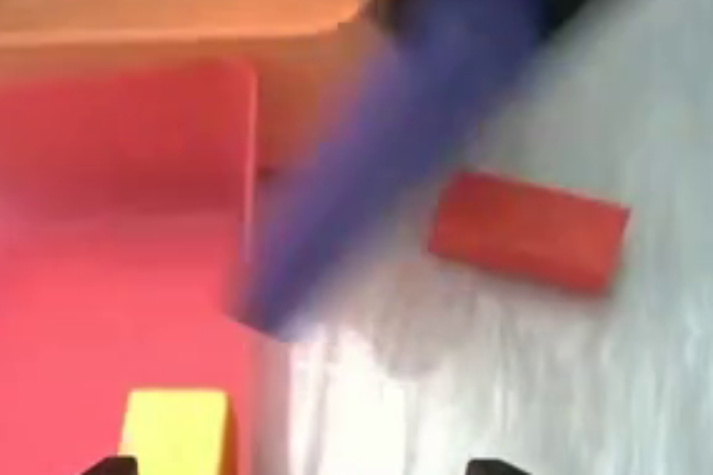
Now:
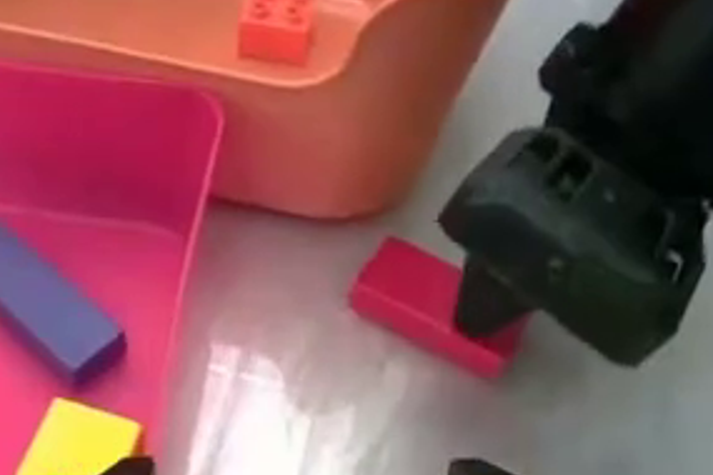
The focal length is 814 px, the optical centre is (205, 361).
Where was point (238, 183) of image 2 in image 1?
[284, 150]
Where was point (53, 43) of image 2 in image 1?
[72, 46]
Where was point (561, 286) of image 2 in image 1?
moved
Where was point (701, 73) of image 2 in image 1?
moved
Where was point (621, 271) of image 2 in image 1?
moved
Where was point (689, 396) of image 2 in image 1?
out of view
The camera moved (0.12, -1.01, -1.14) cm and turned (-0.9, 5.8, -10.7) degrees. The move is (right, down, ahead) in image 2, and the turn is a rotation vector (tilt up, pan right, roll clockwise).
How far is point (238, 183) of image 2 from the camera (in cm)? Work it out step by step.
Same point in image 1: (284, 150)
Lens distortion: small
Corrected for the turn = (284, 150) rotated by (0.9, -5.8, 10.7) degrees = (241, 149)
Disparity in y = 149 - 183 = -34 px
Pixels from centre = 149 - 361 = -212 px
Depth = (focal length × move down - pixels from centre × move ahead) / disparity = (814 × (-1.01) - (-212) × (-1.14)) / (-34) = (-822.14 - 241.68) / (-34) = -1063.82 / (-34) = 31.3 cm
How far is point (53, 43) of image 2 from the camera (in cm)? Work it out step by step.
Same point in image 1: (72, 46)
Lens distortion: small
Corrected for the turn = (72, 46) rotated by (0.9, -5.8, 10.7) degrees = (49, -2)
Disparity in y = -2 - 43 = -45 px
Pixels from centre = -2 - 361 = -363 px
Depth = (focal length × move down - pixels from centre × move ahead) / disparity = (814 × (-1.01) - (-363) × (-1.14)) / (-45) = (-822.14 - 413.82) / (-45) = -1235.96 / (-45) = 27.5 cm
